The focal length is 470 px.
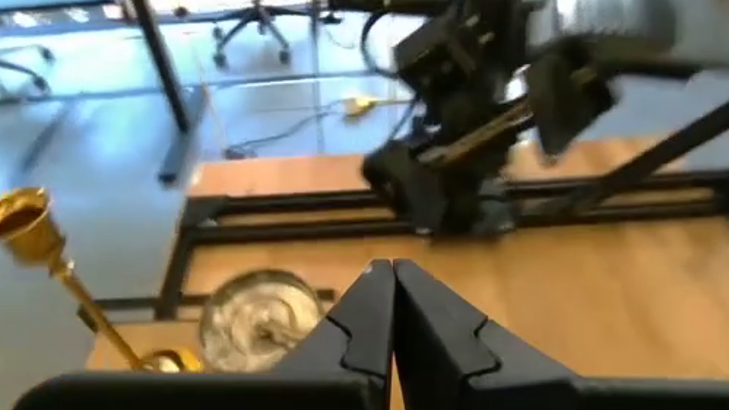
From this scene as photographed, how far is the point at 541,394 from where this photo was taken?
4.1 cm

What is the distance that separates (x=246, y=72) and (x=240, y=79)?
77mm

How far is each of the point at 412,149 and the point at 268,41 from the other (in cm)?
280.4

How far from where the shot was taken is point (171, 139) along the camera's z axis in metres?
2.242

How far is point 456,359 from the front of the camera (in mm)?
63

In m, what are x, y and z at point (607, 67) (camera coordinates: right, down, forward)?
(0.159, -0.091, 0.315)

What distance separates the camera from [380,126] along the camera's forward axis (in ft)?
7.345

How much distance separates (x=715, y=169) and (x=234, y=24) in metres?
2.899

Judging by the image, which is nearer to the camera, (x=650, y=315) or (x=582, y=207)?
(x=650, y=315)

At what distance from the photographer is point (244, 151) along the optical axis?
2144 millimetres

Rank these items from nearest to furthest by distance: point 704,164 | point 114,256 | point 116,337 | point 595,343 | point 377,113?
point 116,337 < point 595,343 < point 704,164 < point 114,256 < point 377,113

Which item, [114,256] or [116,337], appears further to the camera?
[114,256]

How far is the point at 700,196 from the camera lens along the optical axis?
2.136 ft

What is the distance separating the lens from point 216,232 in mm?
630

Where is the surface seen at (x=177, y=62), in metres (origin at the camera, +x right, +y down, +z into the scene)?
(-1.117, -0.855, 2.749)

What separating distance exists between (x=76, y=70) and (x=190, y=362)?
3061 millimetres

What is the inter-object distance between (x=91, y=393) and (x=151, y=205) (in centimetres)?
207.6

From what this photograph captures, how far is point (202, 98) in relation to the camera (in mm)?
2470

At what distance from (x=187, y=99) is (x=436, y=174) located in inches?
93.03

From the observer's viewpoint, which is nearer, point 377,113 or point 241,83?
point 377,113

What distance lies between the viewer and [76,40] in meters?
3.075

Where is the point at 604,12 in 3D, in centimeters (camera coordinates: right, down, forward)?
(44.6, -36.0, 88.8)

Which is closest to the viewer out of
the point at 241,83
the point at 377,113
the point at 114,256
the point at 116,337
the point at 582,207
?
the point at 116,337
